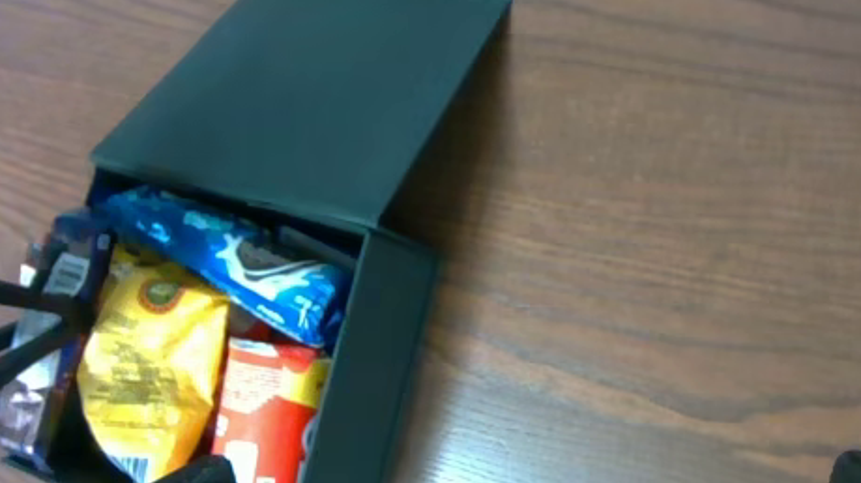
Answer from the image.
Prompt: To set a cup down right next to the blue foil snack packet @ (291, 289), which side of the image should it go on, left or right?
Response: left

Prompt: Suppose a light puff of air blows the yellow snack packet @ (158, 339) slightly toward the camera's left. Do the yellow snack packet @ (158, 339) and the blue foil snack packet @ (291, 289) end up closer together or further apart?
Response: further apart

